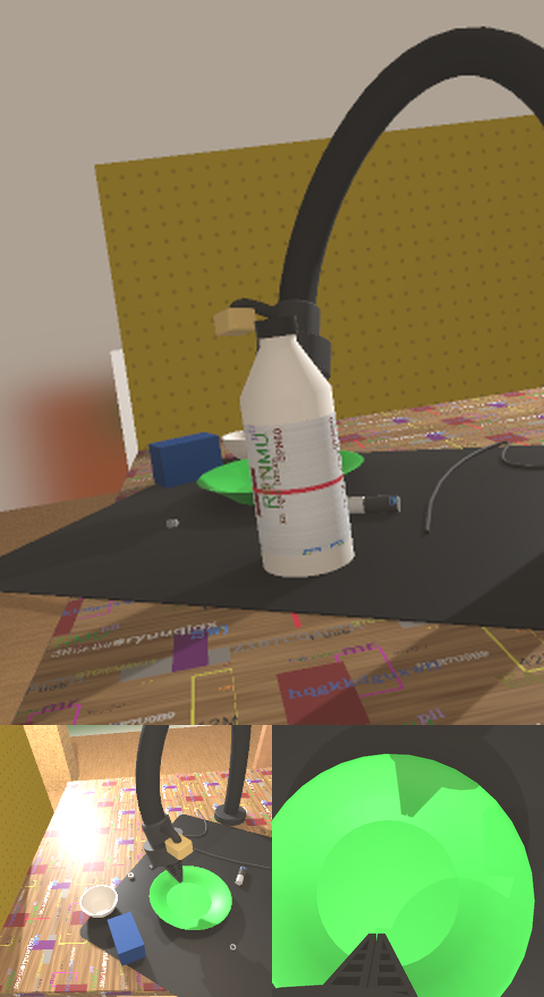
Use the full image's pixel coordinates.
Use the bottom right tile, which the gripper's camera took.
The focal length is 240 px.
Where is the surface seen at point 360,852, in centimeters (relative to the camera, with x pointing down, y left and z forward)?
(-0.6, 3.2, 16.6)

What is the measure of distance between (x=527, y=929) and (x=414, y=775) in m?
0.11

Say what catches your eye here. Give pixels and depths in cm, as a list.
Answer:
- plate [393, 878]: 16.1 cm

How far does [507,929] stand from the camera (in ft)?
0.45

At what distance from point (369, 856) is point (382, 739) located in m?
0.09

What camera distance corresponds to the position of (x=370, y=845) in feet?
0.54

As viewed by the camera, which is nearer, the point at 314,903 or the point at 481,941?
the point at 481,941

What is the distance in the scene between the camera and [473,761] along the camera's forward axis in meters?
0.17

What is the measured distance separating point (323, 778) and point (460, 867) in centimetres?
10.5

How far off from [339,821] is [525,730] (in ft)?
0.45

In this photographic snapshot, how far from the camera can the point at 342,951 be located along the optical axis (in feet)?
0.52

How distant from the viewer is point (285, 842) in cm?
16.0

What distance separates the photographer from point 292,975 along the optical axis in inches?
5.83

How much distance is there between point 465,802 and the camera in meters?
0.15

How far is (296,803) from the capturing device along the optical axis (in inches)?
6.20

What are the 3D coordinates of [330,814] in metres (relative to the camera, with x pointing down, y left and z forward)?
(-0.032, 0.053, 0.164)
